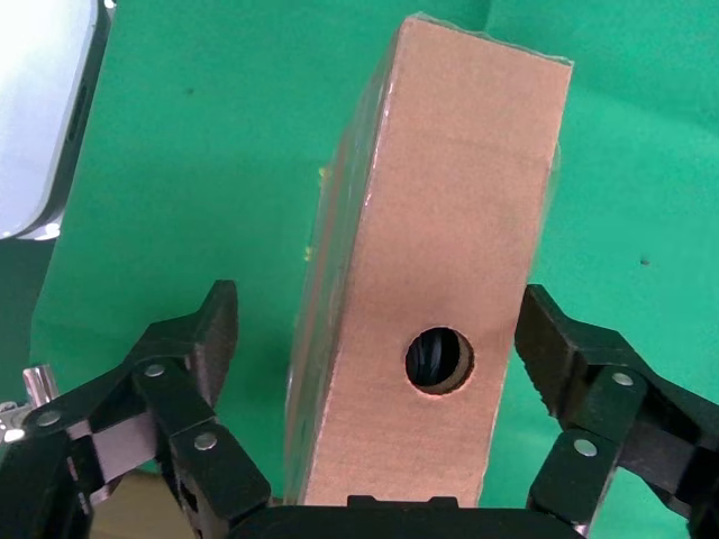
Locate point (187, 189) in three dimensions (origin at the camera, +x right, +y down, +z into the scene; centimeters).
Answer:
(-12.5, -5.8, 35.3)

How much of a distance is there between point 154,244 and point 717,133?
0.433 metres

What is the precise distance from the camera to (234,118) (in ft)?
1.156

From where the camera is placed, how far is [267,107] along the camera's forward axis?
0.354 meters

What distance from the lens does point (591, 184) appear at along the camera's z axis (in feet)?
1.225

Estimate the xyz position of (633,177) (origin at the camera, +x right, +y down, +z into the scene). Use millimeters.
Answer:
(207, -69, 375)

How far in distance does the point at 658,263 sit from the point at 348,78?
0.274 metres

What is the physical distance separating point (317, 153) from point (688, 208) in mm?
286

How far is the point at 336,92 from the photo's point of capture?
0.356m

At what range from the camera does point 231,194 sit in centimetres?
35.5

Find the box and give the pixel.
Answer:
(431,225)

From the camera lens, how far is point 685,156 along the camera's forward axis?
14.85 inches

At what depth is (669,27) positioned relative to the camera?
37.4 centimetres

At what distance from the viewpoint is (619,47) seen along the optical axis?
0.371 meters

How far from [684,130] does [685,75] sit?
42mm
